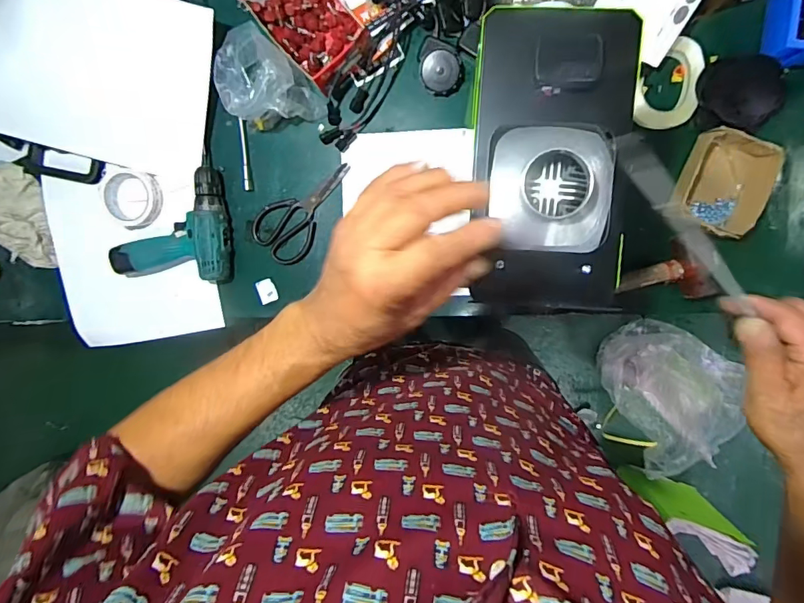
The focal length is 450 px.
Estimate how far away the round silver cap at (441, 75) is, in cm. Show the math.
Edges: (441, 48), (441, 96)
Physical size ≈ 7.4 cm
Size in the image = 96 - 48 = 48 px
Distance = focal length * physical size / size in the image = 450 * 7.4 / 48 = 69.4 cm
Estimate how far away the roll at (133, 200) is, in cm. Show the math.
Edges: (102, 199), (163, 199)
Physical size ≈ 10.3 cm
Size in the image = 163 - 102 = 61 px
Distance = focal length * physical size / size in the image = 450 * 10.3 / 61 = 76.0 cm
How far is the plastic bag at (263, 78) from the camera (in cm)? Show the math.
Edges: (231, 28), (319, 121)
Physical size ≈ 19.3 cm
Size in the image = sqrt((319 - 231)^2 + (121 - 28)^2) = 128 px
Distance = focal length * physical size / size in the image = 450 * 19.3 / 128 = 67.9 cm
